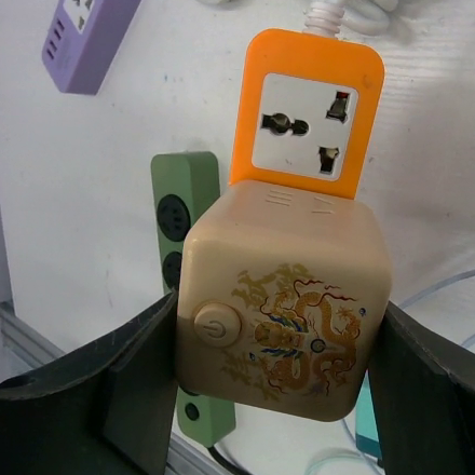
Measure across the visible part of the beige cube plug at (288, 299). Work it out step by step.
True size: about 5.4 cm
Opposite edges: (181, 277), (381, 319)
Size in pixels = sqrt((381 - 181)^2 + (319 - 277)^2) = 204 px
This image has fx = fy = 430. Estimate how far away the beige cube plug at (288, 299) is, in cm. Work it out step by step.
Depth = focal length * true size / size in pixels = 430 * 5.4 / 204 = 11.4 cm
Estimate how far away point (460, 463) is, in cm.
6.9
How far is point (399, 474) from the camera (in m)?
0.103
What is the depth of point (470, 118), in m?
0.214
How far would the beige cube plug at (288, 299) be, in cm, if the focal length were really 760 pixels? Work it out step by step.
Depth = focal length * true size / size in pixels = 760 * 5.4 / 204 = 20.1 cm
